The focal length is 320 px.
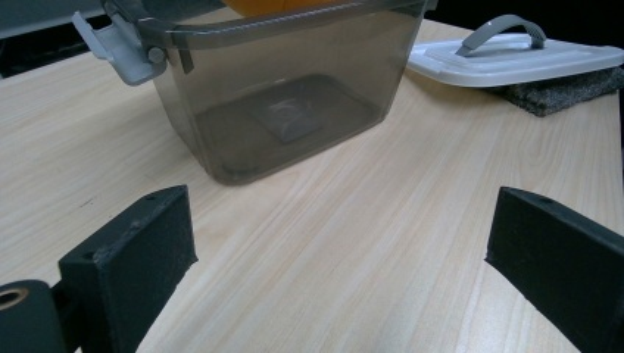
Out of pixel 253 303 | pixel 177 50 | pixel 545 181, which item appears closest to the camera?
pixel 177 50

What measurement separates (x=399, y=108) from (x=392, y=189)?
0.416 ft

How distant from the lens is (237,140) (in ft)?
0.745

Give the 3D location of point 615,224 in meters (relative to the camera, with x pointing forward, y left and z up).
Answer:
(0.240, -0.232, -0.037)

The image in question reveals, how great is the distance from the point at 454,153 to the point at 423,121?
0.177ft

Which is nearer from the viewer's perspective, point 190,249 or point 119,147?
point 190,249

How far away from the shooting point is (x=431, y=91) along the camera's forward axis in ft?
1.232

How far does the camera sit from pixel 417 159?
0.942ft

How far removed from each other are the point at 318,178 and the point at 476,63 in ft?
0.759

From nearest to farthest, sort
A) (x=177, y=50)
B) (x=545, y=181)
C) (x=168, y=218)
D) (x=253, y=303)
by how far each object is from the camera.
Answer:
(x=168, y=218), (x=177, y=50), (x=253, y=303), (x=545, y=181)

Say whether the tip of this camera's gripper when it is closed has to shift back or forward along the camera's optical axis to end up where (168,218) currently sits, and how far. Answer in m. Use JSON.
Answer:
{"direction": "back", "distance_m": 0.037}

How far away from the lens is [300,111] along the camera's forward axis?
0.791 feet

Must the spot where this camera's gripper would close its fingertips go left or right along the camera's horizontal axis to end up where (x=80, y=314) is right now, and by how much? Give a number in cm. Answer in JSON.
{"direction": "left", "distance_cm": 5.1}

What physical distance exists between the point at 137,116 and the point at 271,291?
23.7cm

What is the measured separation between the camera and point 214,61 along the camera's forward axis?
0.177 meters

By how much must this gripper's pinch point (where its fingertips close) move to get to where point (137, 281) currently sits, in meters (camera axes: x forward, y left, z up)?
(-0.047, 0.046, -0.015)

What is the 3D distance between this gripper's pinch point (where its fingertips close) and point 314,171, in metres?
0.159

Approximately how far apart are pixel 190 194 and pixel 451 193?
20.8 cm

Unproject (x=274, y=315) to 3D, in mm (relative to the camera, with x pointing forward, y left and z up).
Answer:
(184, 21, -81)

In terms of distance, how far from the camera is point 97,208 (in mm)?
236

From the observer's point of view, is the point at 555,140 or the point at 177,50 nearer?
the point at 177,50

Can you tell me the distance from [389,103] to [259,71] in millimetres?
158

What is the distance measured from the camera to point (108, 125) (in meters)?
0.309

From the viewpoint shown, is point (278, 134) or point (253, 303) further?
point (278, 134)

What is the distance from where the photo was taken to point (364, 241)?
22.2 centimetres

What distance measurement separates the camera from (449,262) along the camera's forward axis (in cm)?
21.2

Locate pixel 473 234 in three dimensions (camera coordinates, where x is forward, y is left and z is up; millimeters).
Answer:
(229, -117, -42)
